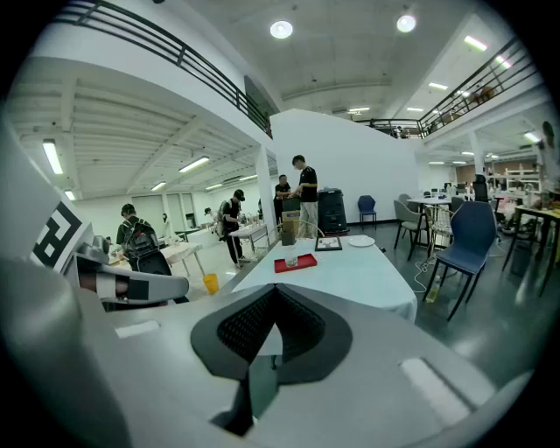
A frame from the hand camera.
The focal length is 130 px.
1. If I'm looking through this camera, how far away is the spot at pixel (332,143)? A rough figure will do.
3.0 m.
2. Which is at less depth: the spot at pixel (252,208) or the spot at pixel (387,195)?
The spot at pixel (387,195).
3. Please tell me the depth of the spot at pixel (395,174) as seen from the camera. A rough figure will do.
2.6 m.
